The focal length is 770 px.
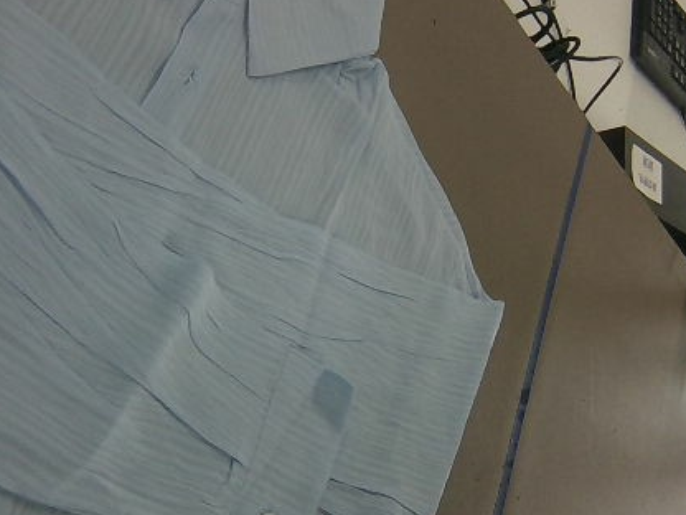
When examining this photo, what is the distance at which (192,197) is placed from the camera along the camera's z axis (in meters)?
0.385

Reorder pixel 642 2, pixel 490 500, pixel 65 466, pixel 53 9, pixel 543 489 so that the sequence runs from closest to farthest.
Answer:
pixel 65 466, pixel 53 9, pixel 490 500, pixel 543 489, pixel 642 2

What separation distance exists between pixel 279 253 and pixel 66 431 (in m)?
0.153

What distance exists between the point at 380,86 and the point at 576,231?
27.4cm

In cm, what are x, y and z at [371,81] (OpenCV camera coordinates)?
(1.8, -11.1, 49.6)

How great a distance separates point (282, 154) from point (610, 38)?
740mm

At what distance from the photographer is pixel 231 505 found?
37.6cm

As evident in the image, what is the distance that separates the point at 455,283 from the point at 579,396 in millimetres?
203

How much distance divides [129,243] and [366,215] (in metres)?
0.171

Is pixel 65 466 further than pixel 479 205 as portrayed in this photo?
No

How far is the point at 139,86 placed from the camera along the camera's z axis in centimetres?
37.1

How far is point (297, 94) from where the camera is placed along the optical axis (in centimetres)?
44.9

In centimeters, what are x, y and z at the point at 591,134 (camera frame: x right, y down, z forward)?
(22.7, -11.2, 72.4)

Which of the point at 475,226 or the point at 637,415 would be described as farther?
the point at 637,415

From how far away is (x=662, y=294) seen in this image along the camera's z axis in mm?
813

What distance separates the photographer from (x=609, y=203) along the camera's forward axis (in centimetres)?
73.8

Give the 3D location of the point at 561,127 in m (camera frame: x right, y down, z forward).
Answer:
(0.188, -0.111, 0.682)

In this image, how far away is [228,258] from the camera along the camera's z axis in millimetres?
397

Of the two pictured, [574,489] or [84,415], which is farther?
[574,489]

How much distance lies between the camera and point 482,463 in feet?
1.800

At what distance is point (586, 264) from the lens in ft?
2.276

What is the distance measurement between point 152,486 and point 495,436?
297 mm

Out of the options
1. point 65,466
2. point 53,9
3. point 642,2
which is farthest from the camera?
point 642,2
